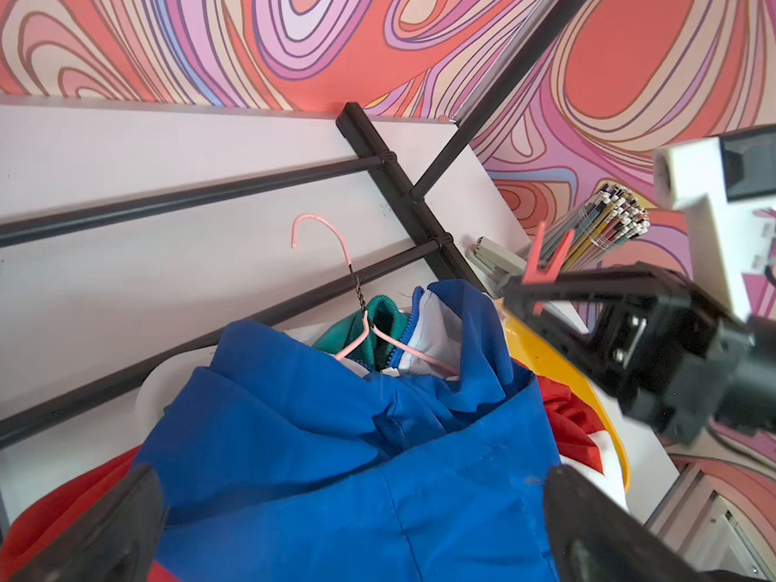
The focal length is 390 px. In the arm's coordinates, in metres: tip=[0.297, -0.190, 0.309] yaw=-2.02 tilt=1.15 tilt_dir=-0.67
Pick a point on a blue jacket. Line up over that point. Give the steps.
Blue jacket: at (355, 495)
Going straight down, the gripper lands at: (241, 523)
Offset right in the picture ≈ 0.056 m
Offset up in the picture ≈ 0.013 m
Picture right, in the arm's axes = (cos(yaw), sin(yaw)) = (cos(-2.02), sin(-2.02)) = (-0.434, -0.901)
Picture up, in the arm's axes = (-sin(yaw), cos(yaw)) = (0.901, -0.434)
Move = offset right × picture right + offset up × picture up = 0.056 × (-0.434, -0.901) + 0.013 × (0.901, -0.434) = (-0.013, -0.056) m
Target = tip + move = (0.297, -0.190) + (-0.013, -0.056) = (0.284, -0.246) m
Distance to move = √((-0.013)² + (-0.056)²) = 0.057 m
Already lined up (within 0.02 m)? 0.057 ≥ 0.02, so no
